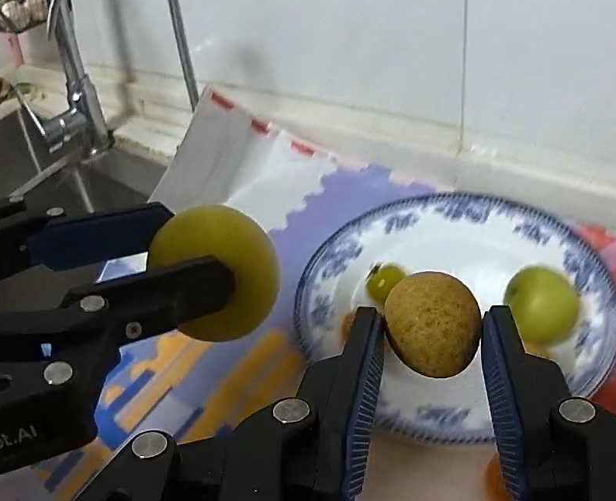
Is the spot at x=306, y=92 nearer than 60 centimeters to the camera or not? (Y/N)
Y
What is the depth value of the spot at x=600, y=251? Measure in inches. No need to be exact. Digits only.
12
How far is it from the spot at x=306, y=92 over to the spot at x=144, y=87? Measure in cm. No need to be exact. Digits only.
29
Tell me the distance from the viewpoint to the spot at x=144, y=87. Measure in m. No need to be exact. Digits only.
0.61
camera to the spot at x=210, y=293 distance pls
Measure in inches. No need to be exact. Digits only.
6
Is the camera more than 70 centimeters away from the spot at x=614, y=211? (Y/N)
N
